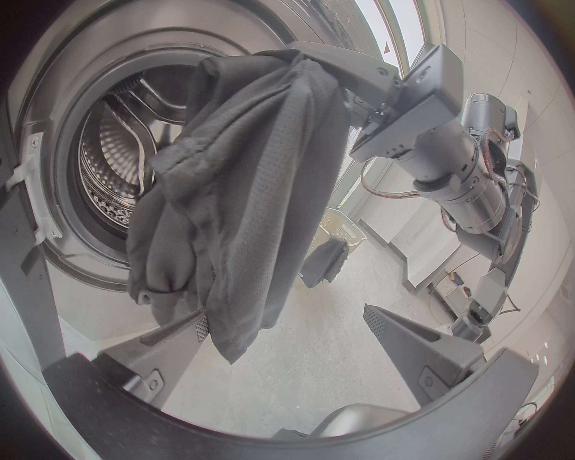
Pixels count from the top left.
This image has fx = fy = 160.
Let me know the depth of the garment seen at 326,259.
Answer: 23.6 in.
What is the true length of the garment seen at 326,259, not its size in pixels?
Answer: 9.8 in.
